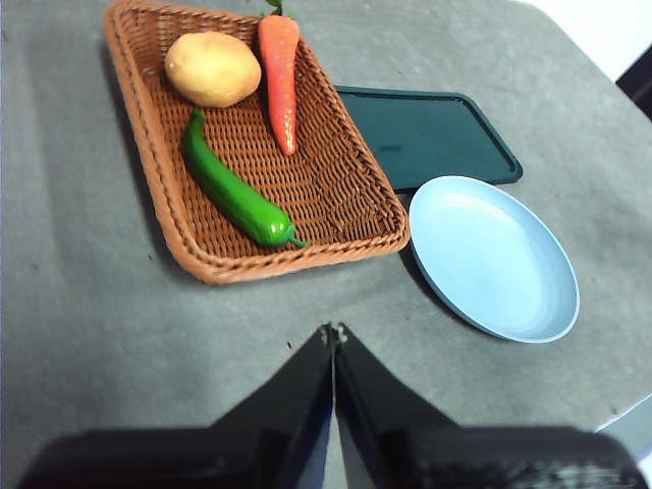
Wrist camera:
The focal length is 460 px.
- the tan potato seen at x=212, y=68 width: 3.4 inches
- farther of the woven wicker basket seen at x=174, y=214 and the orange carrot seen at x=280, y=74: the orange carrot
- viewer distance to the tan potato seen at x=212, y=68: 15.7 inches
